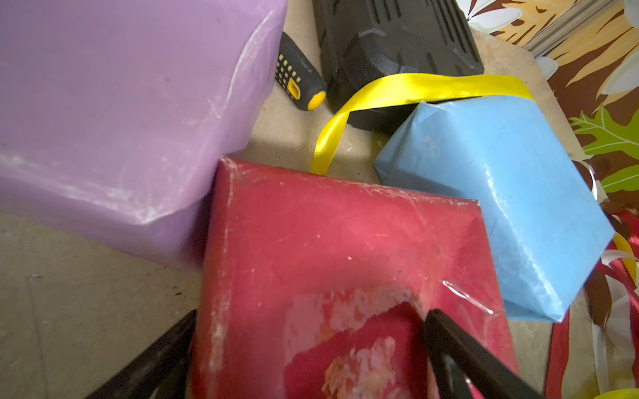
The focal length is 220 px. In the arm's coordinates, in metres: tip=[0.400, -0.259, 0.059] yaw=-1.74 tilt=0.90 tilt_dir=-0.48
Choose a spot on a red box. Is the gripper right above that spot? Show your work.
Red box: at (346, 241)
Spot straight below the gripper: (318, 323)
Gap right in the image ≈ 0.001 m
Gap up in the image ≈ 0.029 m
Image right, in the arm's axes = (cos(yaw), sin(yaw)) = (cos(-1.74), sin(-1.74)) = (-0.168, -0.986)
Image up, in the arm's axes = (-sin(yaw), cos(yaw)) = (0.986, -0.168)
Move = gap right × image right + gap up × image up = 0.001 × (-0.168, -0.986) + 0.029 × (0.986, -0.168) = (0.028, -0.006) m
Goal = tip + move = (0.400, -0.259) + (0.028, -0.006) = (0.428, -0.265) m
Length of the move = √(0.028² + (-0.006)²) = 0.029 m
Lined up (within 0.02 m)? 0.029 ≥ 0.02, so no
